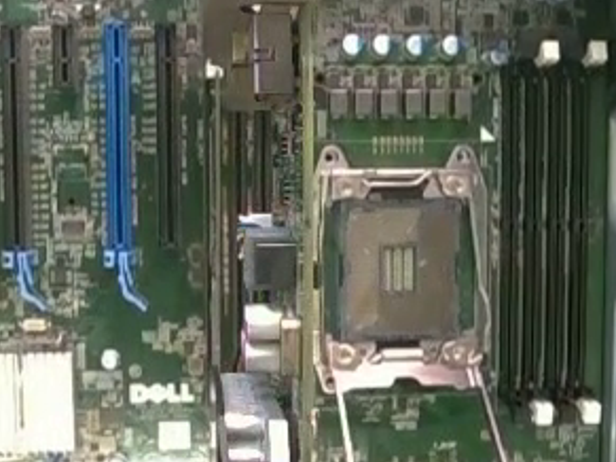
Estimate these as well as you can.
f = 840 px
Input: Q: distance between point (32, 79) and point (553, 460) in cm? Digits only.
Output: 27.4
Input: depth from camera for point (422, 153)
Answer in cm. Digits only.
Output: 35.7
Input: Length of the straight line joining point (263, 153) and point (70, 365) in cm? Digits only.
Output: 11.7
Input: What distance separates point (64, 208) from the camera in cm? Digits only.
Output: 33.3
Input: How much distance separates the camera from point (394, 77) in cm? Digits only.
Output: 35.4
